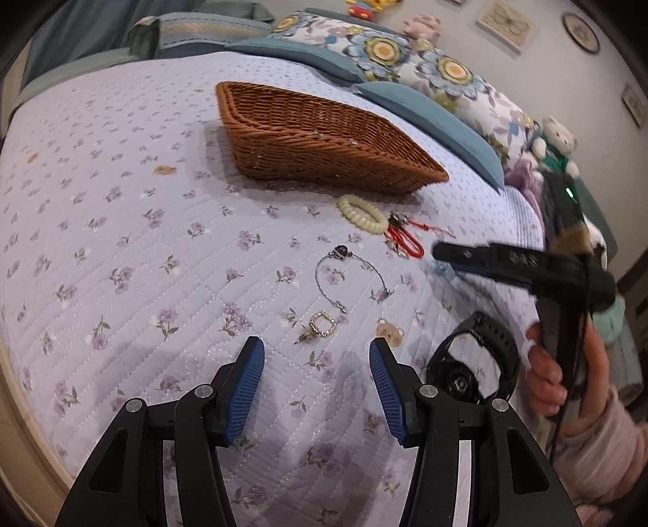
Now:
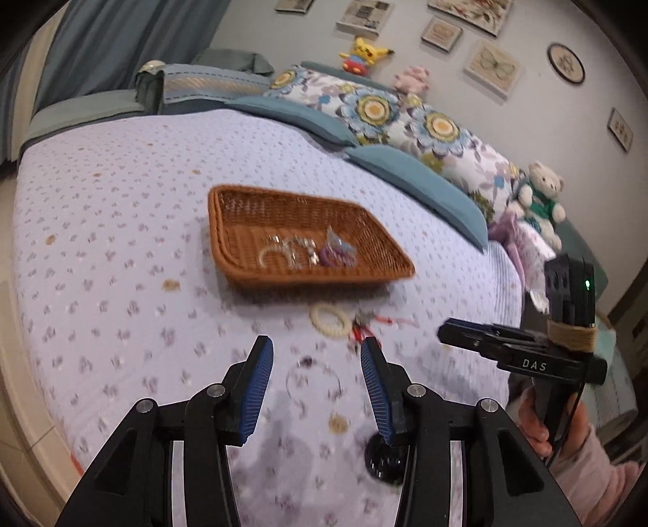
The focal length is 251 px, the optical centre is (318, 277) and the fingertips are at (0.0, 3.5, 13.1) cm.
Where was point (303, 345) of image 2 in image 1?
[333, 235]
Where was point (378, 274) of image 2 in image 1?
[413, 166]
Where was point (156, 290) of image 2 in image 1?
[147, 175]
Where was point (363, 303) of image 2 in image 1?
[395, 207]
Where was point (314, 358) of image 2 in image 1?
[349, 249]
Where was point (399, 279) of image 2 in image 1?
[432, 182]
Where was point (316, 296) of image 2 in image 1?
[341, 191]
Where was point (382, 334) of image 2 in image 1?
[420, 238]
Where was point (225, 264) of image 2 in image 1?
[237, 123]
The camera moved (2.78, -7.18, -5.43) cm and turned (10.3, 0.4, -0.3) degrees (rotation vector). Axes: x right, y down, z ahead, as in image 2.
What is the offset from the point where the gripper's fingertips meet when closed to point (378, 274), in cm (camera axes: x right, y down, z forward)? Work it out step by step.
In image 1: (413, 166)
Lens distortion: too large to triangulate
Depth ≈ 31.6 cm
Right of the camera ≈ 7.7 cm
Down from the camera ≈ -0.3 cm
Offset = (right, down, depth) - fingertips = (7.7, -0.3, 31.6) - (0.0, 3.5, 13.1) = (7.7, -3.8, 18.5) cm
Between the fingers? no
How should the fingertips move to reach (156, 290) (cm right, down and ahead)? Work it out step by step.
In image 1: (147, 175)
Lens distortion: too large to triangulate
Depth ≈ 23.1 cm
Right of the camera ≈ -17.7 cm
Down from the camera ≈ 1.5 cm
Offset = (right, down, depth) - fingertips = (-17.7, 1.5, 23.1) - (0.0, 3.5, 13.1) = (-17.7, -2.0, 10.0) cm
Between the fingers? no
